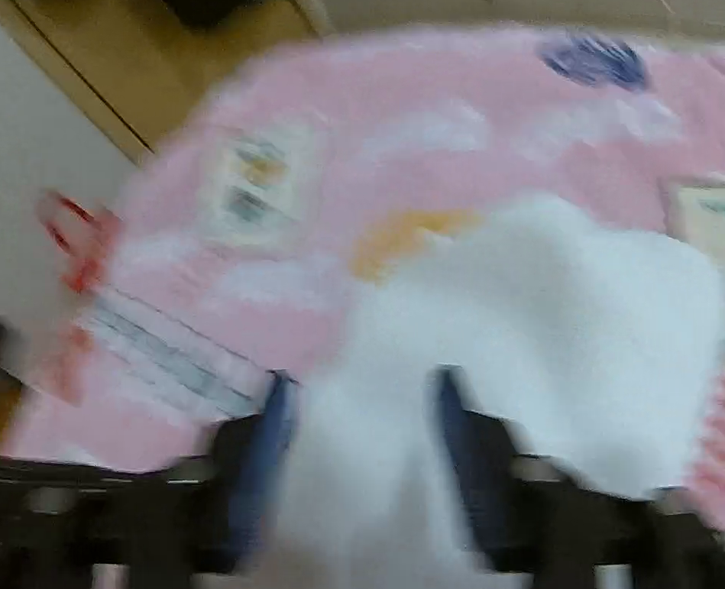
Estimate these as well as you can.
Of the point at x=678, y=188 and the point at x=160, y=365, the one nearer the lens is the point at x=678, y=188.
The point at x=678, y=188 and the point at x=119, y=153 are 1.407m apart.
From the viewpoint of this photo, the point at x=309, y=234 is 0.459m away.
